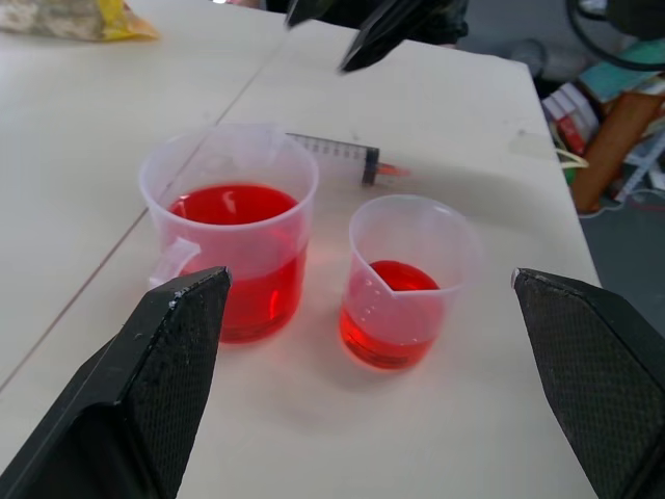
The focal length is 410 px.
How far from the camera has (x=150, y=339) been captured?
0.064 m

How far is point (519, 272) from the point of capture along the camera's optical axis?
0.313 feet

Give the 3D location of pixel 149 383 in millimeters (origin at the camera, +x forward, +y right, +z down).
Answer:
(61, -28, 19)

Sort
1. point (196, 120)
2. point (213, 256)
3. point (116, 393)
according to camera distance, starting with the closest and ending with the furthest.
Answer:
point (116, 393), point (213, 256), point (196, 120)

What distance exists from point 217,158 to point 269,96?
0.849 ft

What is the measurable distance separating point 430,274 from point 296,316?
0.307 ft

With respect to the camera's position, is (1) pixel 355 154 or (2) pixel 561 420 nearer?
(2) pixel 561 420

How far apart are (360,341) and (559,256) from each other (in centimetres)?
21.8

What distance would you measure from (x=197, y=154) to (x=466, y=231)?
0.538 ft

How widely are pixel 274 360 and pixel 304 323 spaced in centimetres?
3.3

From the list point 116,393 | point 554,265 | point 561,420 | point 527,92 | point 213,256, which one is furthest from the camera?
point 527,92

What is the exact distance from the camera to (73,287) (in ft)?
0.885

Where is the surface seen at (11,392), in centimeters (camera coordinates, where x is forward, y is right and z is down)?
(22.2, -17.8, 7.6)

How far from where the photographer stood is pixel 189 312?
7.6 centimetres

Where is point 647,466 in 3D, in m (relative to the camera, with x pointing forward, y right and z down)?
(0.062, 0.048, 0.032)

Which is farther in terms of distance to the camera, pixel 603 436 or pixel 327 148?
pixel 327 148

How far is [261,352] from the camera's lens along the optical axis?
0.258 meters

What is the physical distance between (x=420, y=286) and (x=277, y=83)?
1.160 ft

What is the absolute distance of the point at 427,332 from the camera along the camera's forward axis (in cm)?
23.8

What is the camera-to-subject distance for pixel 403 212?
0.254m

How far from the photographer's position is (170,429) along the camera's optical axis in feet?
0.219

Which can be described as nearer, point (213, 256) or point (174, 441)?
point (174, 441)

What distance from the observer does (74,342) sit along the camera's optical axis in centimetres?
24.5
